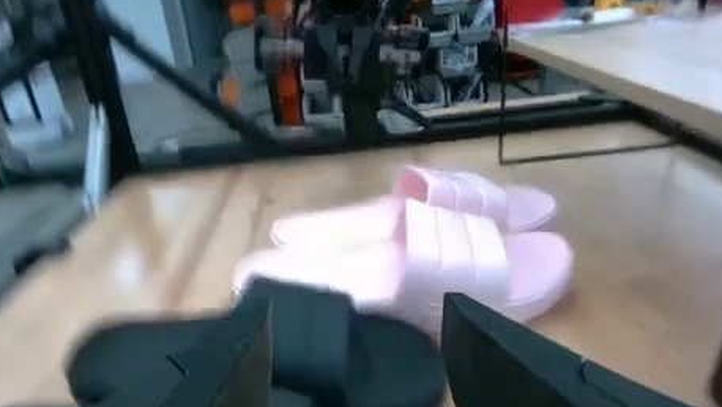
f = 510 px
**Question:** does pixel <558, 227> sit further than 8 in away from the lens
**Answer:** yes

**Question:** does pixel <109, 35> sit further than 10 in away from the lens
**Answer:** yes

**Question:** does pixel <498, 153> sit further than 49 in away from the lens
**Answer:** no

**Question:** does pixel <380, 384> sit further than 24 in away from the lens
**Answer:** no

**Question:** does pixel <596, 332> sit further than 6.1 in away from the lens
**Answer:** yes

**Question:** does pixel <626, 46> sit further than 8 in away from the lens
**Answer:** yes

